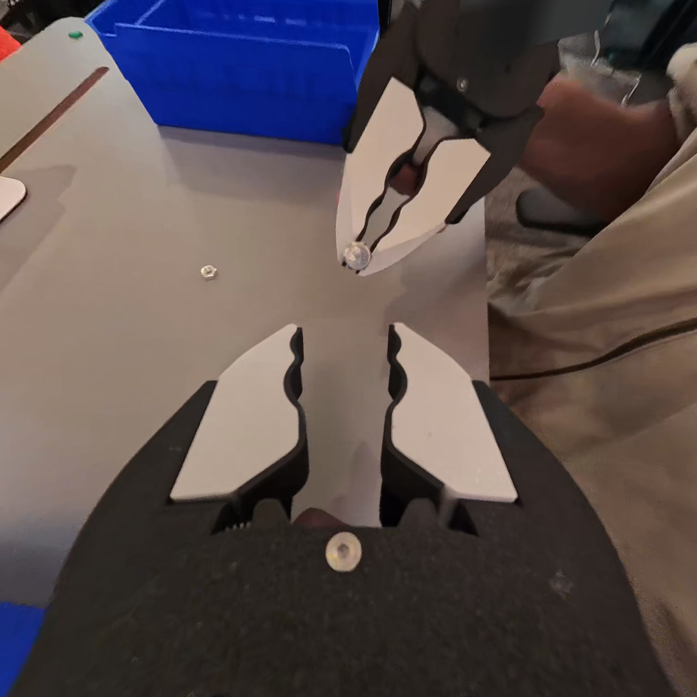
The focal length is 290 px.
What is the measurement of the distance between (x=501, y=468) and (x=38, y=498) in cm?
30.4

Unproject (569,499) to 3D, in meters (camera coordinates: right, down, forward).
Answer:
(0.046, 0.031, 0.061)

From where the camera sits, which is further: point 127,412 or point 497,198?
point 497,198

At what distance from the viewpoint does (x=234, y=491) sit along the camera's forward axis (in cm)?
6.2

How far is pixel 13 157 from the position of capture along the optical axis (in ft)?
1.200

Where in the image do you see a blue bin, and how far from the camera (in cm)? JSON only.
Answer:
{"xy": [241, 68], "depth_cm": 31.8}

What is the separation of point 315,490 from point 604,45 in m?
3.385

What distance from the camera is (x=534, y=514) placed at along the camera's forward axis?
5.8cm

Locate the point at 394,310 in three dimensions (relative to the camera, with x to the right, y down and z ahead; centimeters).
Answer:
(4.4, -3.6, 28.0)

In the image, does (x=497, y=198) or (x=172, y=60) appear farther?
(x=497, y=198)

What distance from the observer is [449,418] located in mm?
79

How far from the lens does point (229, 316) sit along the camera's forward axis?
10.82 inches

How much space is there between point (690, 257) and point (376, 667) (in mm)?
309

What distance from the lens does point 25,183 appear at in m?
0.346

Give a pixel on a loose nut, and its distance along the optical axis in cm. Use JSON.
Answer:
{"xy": [207, 272], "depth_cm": 29.3}

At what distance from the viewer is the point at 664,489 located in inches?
7.30

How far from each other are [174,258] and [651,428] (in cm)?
42.7

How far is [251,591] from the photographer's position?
0.146 feet

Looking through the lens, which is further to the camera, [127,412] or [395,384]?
[127,412]
